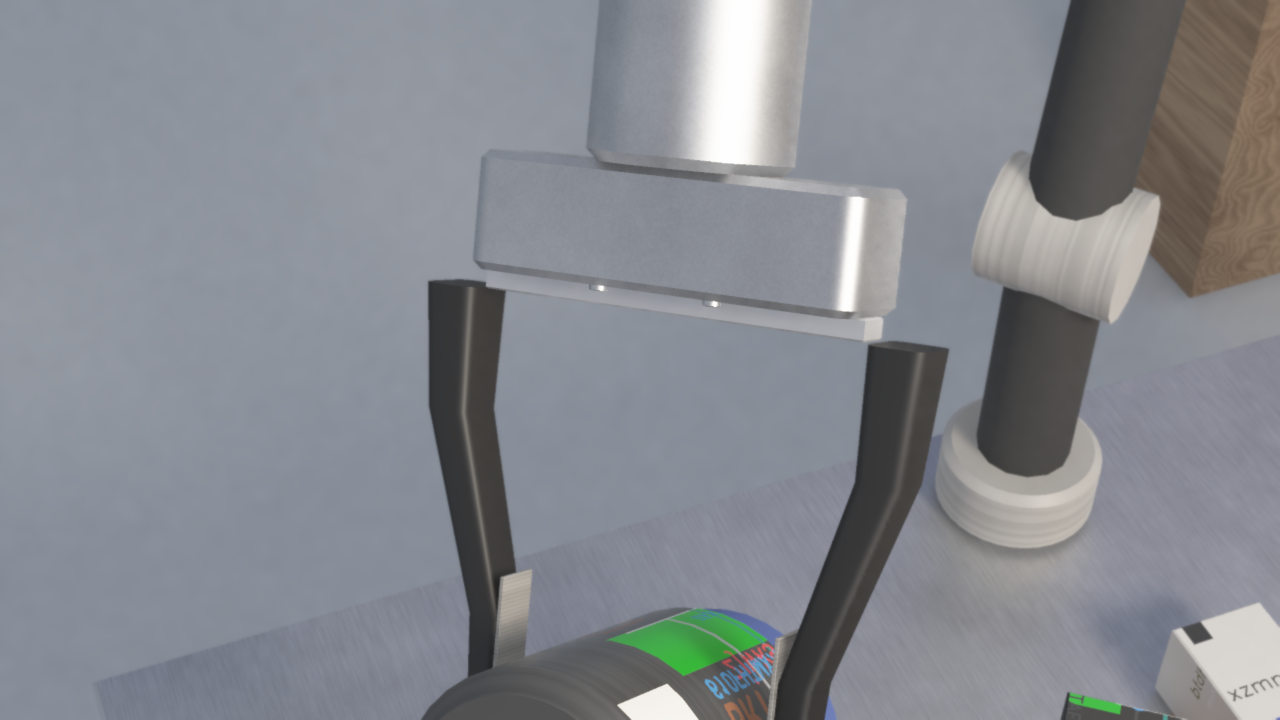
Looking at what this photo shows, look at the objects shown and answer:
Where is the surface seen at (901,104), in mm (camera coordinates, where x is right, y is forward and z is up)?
(311, 2435, 304)

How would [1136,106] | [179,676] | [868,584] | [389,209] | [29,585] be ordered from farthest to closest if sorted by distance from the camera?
[389,209] > [29,585] > [179,676] > [1136,106] > [868,584]

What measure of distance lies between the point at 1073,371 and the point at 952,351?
1.242m

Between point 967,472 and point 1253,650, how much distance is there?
150mm

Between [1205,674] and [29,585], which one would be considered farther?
[29,585]

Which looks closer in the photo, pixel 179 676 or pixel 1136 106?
pixel 1136 106

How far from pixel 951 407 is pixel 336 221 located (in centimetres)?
70.7

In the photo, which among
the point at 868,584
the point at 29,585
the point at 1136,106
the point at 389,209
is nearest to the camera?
the point at 868,584

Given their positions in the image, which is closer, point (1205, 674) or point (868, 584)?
point (868, 584)

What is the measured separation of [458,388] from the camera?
57.6 cm

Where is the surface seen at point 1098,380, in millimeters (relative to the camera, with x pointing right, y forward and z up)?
(469, 2094, -21)

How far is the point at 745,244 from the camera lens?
52.1cm

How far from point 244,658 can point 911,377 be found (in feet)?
1.537

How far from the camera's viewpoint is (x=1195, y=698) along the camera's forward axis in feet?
2.806

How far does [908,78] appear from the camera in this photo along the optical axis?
2.474m

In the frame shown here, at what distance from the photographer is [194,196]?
228.9cm

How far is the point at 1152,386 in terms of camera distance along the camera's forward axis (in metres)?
1.025

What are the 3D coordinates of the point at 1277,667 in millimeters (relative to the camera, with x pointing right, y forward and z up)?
(263, 845, -127)

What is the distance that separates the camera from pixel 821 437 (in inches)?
79.87

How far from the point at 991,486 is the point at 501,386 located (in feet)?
3.896

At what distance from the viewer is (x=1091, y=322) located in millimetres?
873

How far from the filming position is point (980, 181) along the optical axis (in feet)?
7.644

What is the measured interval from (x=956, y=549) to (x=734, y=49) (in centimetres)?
47.4
